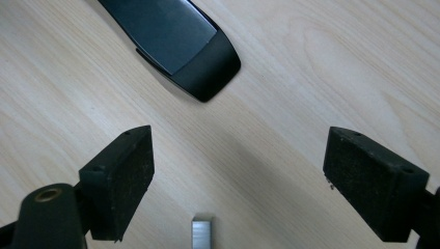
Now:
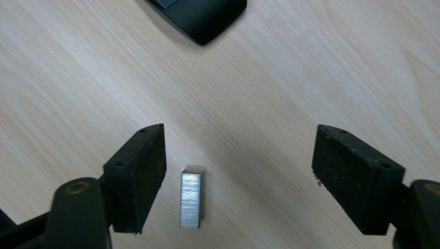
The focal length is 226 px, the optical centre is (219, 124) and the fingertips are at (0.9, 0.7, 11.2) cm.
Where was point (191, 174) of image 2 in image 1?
[201, 221]
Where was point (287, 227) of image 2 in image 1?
out of view
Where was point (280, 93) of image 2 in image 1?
[278, 139]
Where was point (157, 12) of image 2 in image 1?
[164, 77]
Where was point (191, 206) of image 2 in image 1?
out of view
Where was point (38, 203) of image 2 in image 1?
out of view
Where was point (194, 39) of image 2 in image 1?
[197, 98]
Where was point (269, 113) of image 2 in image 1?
[269, 158]
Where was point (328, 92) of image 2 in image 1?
[321, 135]
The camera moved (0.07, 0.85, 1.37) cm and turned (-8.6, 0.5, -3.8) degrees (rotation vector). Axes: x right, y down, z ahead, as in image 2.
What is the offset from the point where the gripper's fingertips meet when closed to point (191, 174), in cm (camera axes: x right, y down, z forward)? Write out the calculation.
Same point in image 1: (201, 221)
Lens distortion: small
Corrected for the turn = (201, 221) rotated by (8.6, -0.5, 3.8) degrees = (195, 182)
Shift in y = 182 - 174 = 8 px, too small to triangulate
Estimated depth ≈ 13.4 cm
Right of the camera = (x - centre x) × depth / focal length = (191 - 219) × 13.4 / 226 = -1.7 cm
Down from the camera = (y - centre y) × depth / focal length = (174 - 124) × 13.4 / 226 = 3.0 cm
From the fingertips = (right, down, depth) - fingertips = (-1.7, 3.0, 13.4) - (0.9, 0.7, 11.2) = (-2.6, 2.3, 2.2) cm
Between the fingers? no
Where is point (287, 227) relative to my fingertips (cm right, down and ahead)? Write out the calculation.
Same point in image 1: out of view, so can't triangulate
Estimated depth ≈ 14.5 cm
Right of the camera = (x - centre x) × depth / focal length = (287 - 219) × 14.5 / 226 = 4.4 cm
Down from the camera = (y - centre y) × depth / focal length = (227 - 124) × 14.5 / 226 = 6.6 cm
From the fingertips = (right, down, depth) - fingertips = (4.4, 6.6, 14.5) - (0.9, 0.7, 11.2) = (3.5, 5.9, 3.3) cm
Between the fingers? no
